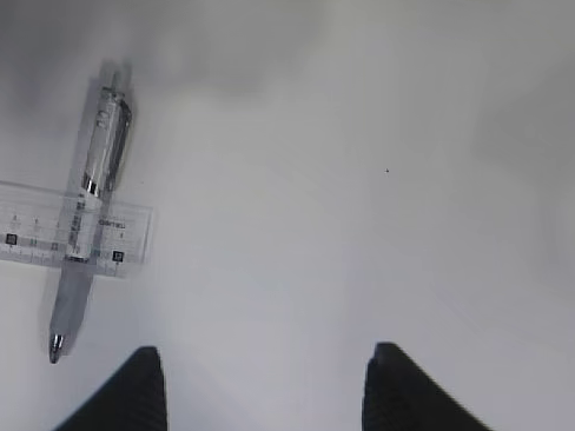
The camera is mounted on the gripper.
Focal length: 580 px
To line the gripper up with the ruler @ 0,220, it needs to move 12.3 cm left.
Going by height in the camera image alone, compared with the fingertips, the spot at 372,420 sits lower.
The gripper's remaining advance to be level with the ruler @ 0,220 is 16.1 cm.
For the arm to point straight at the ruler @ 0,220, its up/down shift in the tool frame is 3.4 cm down.
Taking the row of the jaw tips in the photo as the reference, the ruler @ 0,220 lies above it.
